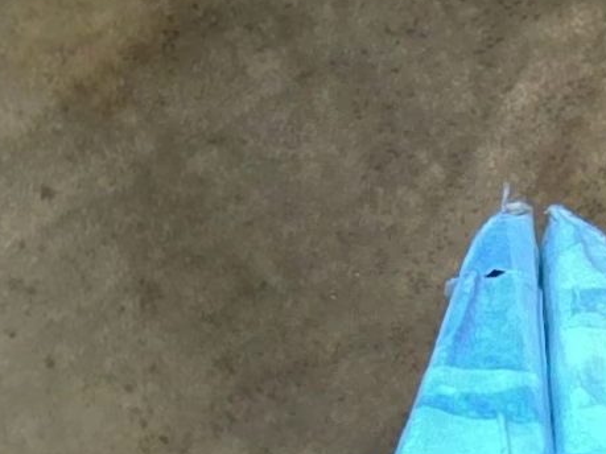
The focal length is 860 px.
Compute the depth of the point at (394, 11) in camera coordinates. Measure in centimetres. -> Estimated at 51.3cm.
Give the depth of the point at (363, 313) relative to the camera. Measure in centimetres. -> The camera is 54.8cm from the point at (363, 313).
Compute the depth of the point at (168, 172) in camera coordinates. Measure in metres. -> 0.553m.
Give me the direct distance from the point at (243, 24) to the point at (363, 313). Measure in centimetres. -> I get 18.8cm.
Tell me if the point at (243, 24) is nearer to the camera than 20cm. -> no
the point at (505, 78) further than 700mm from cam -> no
